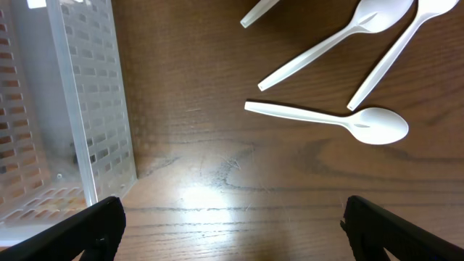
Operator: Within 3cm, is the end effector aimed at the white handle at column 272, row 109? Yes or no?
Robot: no
